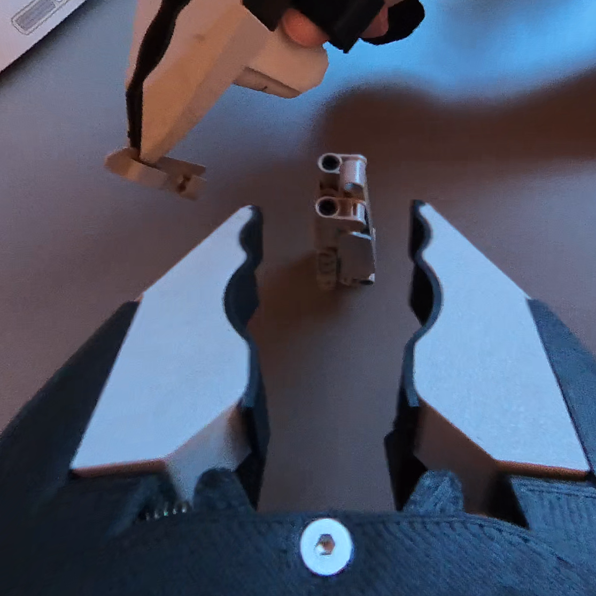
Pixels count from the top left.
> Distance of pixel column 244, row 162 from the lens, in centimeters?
20.9cm.
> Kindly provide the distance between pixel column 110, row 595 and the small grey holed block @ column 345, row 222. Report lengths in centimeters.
9.6cm.
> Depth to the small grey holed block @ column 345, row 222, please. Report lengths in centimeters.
12.5cm.
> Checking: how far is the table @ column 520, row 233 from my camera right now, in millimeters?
182mm.
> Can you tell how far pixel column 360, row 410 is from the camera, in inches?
6.6in.
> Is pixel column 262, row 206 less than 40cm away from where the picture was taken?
Yes.
